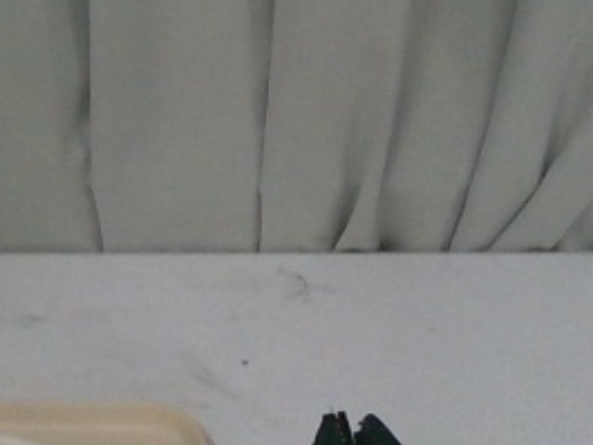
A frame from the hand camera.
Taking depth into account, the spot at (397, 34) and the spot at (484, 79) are 65 millimetres apart.
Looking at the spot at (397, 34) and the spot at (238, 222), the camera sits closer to the spot at (397, 34).
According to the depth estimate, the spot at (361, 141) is 513 millimetres from the camera.
